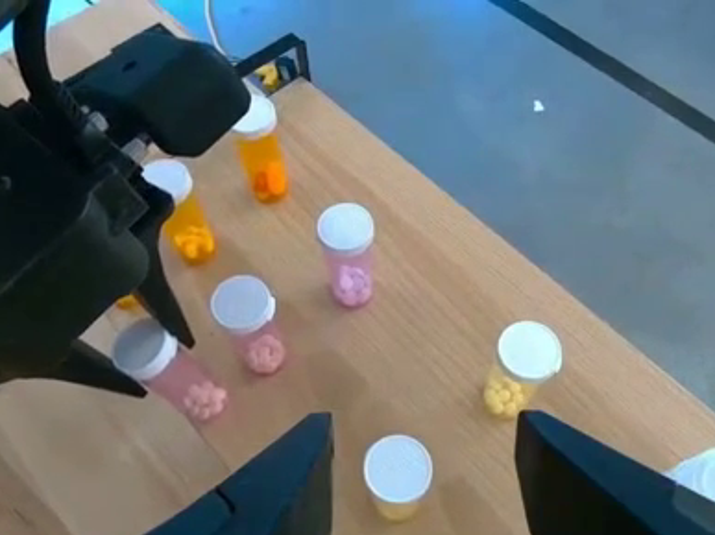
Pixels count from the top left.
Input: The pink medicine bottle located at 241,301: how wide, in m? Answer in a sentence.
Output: In reality, the pink medicine bottle located at 241,301 is 0.022 m wide.
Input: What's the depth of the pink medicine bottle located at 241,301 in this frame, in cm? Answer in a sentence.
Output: The depth of the pink medicine bottle located at 241,301 is 26.2 cm.
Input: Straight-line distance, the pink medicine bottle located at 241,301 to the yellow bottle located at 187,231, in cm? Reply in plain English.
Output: Straight-line distance, the pink medicine bottle located at 241,301 to the yellow bottle located at 187,231: 8.9 cm.
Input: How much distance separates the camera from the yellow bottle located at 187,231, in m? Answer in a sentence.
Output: The yellow bottle located at 187,231 is at a depth of 0.327 m.
